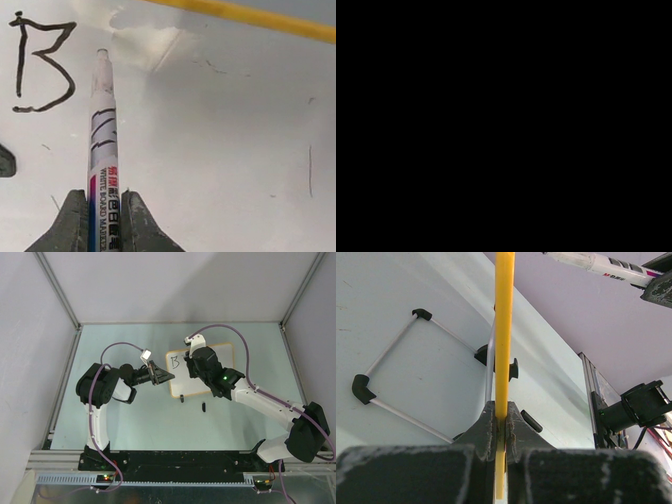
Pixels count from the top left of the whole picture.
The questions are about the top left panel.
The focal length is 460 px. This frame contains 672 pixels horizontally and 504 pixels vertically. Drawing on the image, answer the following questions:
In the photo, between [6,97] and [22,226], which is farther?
[22,226]

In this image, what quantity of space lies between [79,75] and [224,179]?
0.091m

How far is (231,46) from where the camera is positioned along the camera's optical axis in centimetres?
19.9

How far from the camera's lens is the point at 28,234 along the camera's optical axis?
273 millimetres

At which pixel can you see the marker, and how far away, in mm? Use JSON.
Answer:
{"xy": [101, 136], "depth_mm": 145}

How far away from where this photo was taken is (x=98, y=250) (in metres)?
0.091

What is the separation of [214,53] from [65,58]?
67 millimetres

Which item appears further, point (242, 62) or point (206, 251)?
point (206, 251)

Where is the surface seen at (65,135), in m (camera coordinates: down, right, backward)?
(0.005, -0.053, -0.231)

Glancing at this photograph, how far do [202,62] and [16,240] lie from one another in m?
0.166

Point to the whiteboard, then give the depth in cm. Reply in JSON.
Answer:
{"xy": [313, 168], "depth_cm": 23.1}

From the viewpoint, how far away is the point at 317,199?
241 millimetres

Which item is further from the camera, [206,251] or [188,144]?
[206,251]

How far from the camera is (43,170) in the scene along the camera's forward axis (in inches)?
9.62

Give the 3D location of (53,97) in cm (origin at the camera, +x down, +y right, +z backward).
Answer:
(-1.4, -5.6, -21.8)

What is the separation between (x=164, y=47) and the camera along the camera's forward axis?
0.202 m

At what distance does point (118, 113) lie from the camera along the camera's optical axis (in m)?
0.222

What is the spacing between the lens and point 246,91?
0.211 m

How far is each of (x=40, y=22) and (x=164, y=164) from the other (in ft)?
0.306
